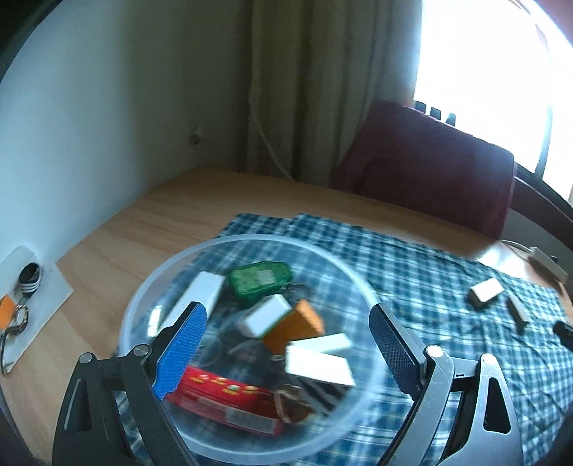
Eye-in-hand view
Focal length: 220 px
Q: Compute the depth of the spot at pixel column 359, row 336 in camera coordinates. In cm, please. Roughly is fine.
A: The spot at pixel column 359, row 336 sits about 19 centimetres away.
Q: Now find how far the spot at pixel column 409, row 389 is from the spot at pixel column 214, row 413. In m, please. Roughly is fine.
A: roughly 0.12 metres
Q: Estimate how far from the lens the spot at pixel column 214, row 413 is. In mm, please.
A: Roughly 108 millimetres from the viewpoint.
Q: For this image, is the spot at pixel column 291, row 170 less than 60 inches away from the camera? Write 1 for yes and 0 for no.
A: 1
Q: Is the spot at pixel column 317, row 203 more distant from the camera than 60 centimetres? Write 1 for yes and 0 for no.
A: 0
